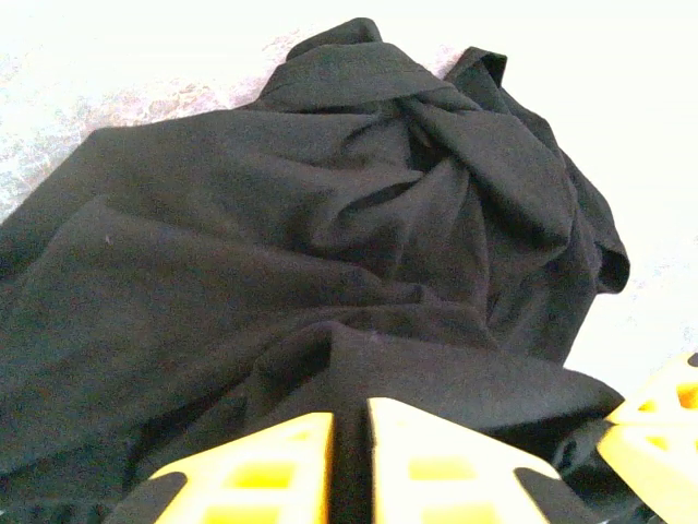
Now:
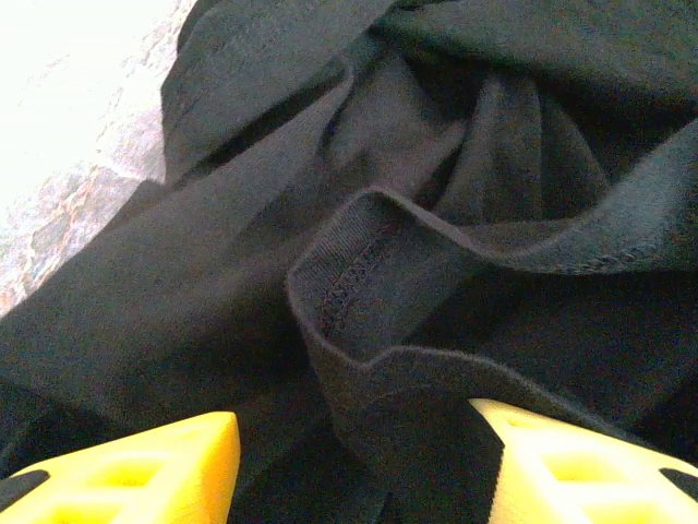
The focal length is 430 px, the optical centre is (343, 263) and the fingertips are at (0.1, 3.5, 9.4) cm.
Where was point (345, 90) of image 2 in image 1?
[372, 120]
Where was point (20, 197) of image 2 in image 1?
[157, 78]
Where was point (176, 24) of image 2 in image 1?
[291, 40]
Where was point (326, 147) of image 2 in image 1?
[348, 142]
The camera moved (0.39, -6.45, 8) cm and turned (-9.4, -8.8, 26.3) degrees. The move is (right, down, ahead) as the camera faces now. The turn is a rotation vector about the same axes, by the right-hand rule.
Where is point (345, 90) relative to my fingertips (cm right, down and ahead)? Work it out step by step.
Same point in image 1: (372, 120)
Lens distortion: small
Corrected for the turn = (372, 120) rotated by (9.4, 8.8, -26.3) degrees = (352, 23)
Shift in y = 23 - 90 = -67 px
Pixels from centre = 23 - 263 = -240 px
Depth = (focal length * move down - pixels from centre * move ahead) / shift = (430 * (-6.45) - (-240) * 8) / (-67) = (-2773.5 - (-1920)) / (-67) = -853.5 / (-67) = 12.7 cm
Right of the camera = (x - centre x) * depth / focal length = (345 - 343) * 12.7 / 430 = 0.1 cm
Down from the camera = (y - centre y) * depth / focal length = (90 - 263) * 12.7 / 430 = -5.1 cm
From the fingertips = (right, down, depth) - fingertips = (0.1, -5.1, 12.7) - (0.1, 3.5, 9.4) = (0.0, -8.6, 3.3) cm
Is that point where the fingertips would close? no
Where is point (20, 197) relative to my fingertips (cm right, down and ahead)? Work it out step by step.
Same point in image 1: (157, 78)
Lens distortion: small
Corrected for the turn = (157, 78) rotated by (9.4, 8.8, -26.3) degrees = (143, 97)
Shift in x = 143 - 20 = 123 px
Pixels from centre = 143 - 343 = -200 px
Depth = (focal length * move right - pixels from centre * move ahead) / shift = (430 * 0.39 - (-200) * 8) / 123 = (167.7 - (-1600)) / 123 = 1767.7 / 123 = 14.4 cm
Right of the camera ≈ -11.0 cm
Down from the camera ≈ -2.2 cm
From the fingertips = (right, down, depth) - fingertips = (-11.0, -2.2, 14.4) - (0.1, 3.5, 9.4) = (-11.1, -5.7, 5.0) cm
Is that point where the fingertips would close? no
